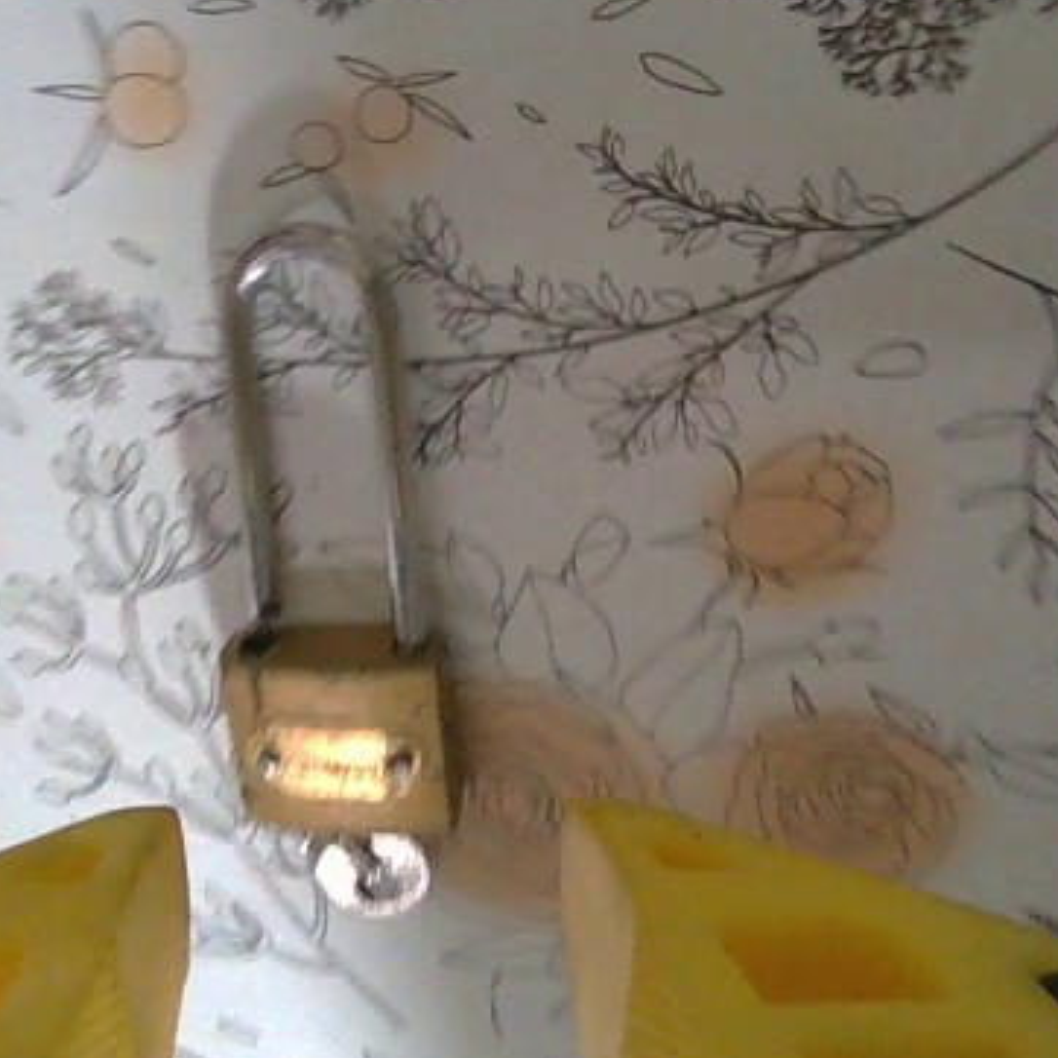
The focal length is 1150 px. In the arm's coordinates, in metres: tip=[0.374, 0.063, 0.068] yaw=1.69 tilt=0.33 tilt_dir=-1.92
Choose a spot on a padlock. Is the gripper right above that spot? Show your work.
Padlock: at (340, 735)
Spot straight below the gripper: (497, 574)
Gap right in the image: about -0.019 m
Gap up in the image: about -0.020 m
Image right, in the arm's axes = (cos(yaw), sin(yaw)) = (cos(1.69), sin(1.69)) = (-0.119, 0.993)
Image up, in the arm's axes = (-sin(yaw), cos(yaw)) = (-0.993, -0.119)
Move = gap right * image right + gap up * image up = -0.019 * (-0.119, 0.993) + (-0.020) * (-0.993, -0.119) = (0.022, -0.016) m
Target = tip + move = (0.374, 0.063) + (0.022, -0.016) = (0.396, 0.047) m
Length of the move = sqrt(0.022^2 + (-0.016)^2) = 0.027 m
Lined up (within 0.02 m)? 0.027 >= 0.02, so no
